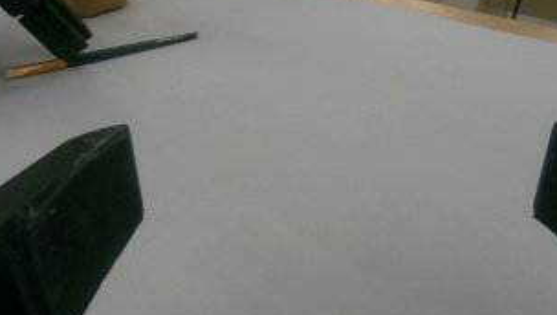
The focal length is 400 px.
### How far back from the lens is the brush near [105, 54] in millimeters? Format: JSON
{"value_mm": 333}

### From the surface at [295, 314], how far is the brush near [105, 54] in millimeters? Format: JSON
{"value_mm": 271}

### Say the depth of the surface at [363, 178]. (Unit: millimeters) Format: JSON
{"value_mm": 216}

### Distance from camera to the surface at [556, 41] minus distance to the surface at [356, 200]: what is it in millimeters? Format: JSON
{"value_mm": 183}

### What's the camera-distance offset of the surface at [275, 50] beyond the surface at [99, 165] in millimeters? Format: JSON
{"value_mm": 266}

